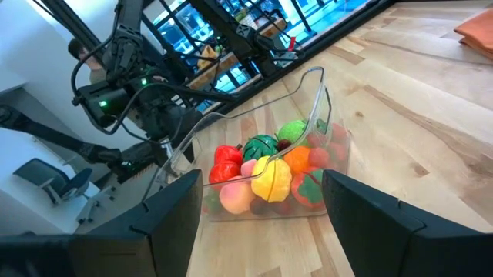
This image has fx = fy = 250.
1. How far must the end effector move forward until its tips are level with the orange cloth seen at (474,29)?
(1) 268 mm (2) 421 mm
1
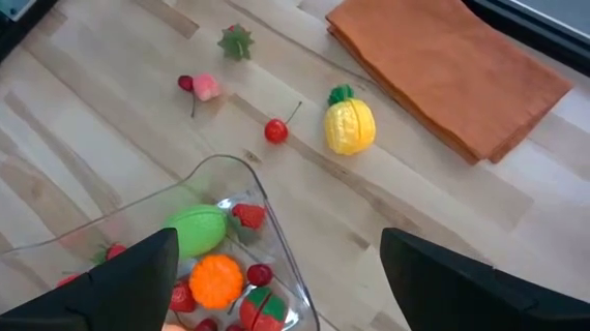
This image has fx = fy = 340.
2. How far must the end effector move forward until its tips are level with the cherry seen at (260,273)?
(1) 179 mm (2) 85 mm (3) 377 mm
1
